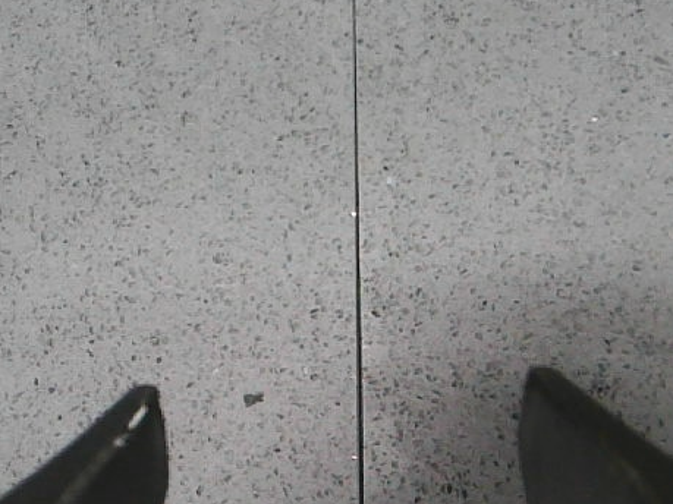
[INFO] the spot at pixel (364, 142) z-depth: 29.9 cm.
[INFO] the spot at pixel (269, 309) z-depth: 28.2 cm.
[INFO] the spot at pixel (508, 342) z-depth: 26.4 cm.
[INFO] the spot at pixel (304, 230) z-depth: 29.0 cm.
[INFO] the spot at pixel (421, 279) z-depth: 27.6 cm.
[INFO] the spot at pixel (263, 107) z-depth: 31.3 cm.
